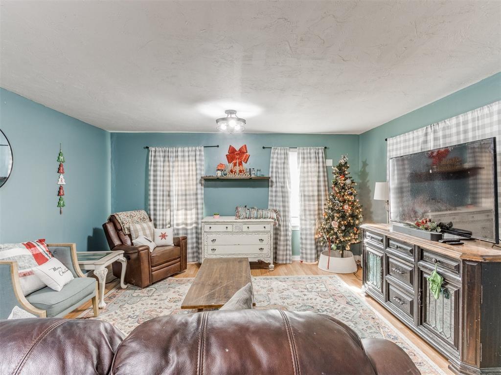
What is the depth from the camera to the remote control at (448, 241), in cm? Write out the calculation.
Opposite edges: (439, 241), (460, 241)
Physical span parallel to the image plane ≈ 19.3 cm
Span in pixels = 460 − 439 = 21 px
Focal length ≈ 240 px
Distance = focal length × physical span / span in pixels = 240 × 19.3 / 21 = 220.6 cm
